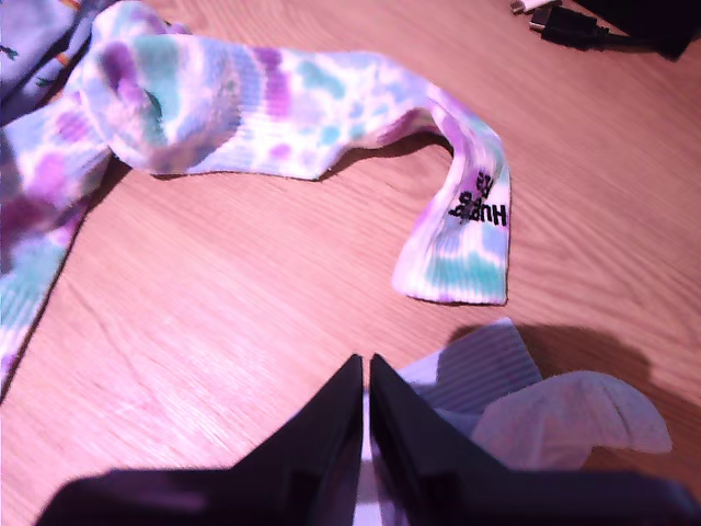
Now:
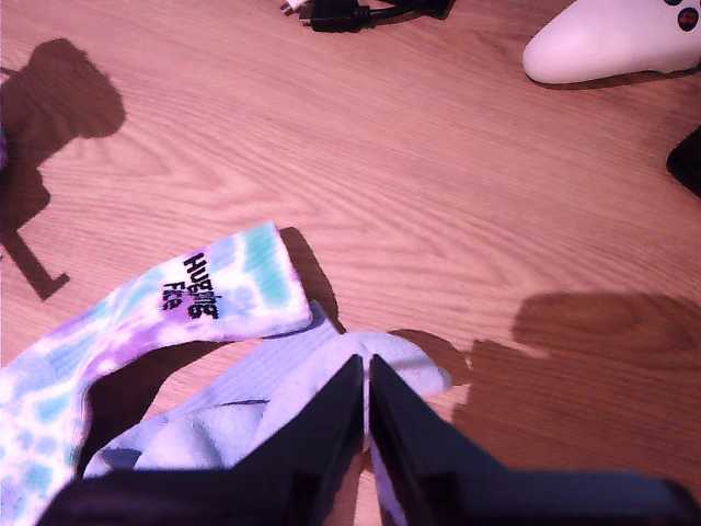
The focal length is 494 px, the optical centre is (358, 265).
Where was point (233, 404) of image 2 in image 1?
hidden
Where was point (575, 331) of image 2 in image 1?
out of view
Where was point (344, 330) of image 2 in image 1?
[529, 355]
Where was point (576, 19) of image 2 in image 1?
out of view
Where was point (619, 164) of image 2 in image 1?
out of view
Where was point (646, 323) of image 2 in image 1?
out of view
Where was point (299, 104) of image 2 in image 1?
[514, 110]
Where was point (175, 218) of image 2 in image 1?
[371, 196]
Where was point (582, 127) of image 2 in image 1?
out of view
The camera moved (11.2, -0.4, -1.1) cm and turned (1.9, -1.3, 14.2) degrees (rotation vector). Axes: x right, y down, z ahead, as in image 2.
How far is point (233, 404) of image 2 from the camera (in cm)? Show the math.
Match in image 1: hidden, so can't triangulate
Depth by eye ~ 24.7 cm
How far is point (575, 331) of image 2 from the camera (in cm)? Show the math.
Match in image 1: out of view, so can't triangulate
Depth by eye ~ 25.6 cm
